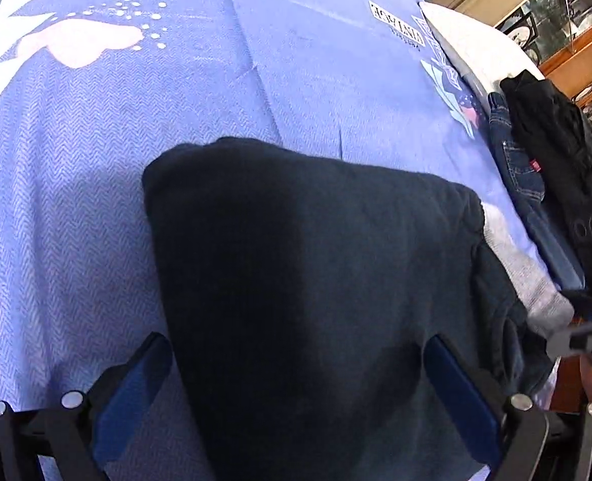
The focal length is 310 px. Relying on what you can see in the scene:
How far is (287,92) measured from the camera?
203mm

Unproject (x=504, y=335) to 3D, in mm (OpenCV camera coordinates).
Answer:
(112, 51, 135)

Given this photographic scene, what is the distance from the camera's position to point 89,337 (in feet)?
0.310

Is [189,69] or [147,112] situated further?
[189,69]

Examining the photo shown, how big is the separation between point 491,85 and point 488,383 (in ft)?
2.078

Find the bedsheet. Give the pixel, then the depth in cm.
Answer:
(69,179), 10.8 cm

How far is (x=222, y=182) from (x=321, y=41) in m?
0.248

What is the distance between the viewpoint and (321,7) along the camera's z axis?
0.948 ft

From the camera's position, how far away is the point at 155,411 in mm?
98

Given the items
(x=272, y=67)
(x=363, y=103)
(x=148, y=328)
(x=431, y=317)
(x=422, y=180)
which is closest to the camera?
(x=148, y=328)

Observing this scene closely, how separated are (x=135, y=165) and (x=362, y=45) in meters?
0.308

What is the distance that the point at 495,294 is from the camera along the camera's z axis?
0.475 feet

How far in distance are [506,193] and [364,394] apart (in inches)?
18.59

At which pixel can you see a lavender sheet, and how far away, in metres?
(69, 138), 0.113 metres

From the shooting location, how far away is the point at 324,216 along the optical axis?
100mm

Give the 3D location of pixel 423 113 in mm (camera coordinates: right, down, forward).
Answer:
(152, -154, 331)

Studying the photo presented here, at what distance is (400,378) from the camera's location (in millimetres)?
108

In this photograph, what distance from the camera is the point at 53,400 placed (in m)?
0.078

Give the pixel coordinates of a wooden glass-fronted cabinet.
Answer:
[584,11]

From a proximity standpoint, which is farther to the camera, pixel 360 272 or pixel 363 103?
pixel 363 103
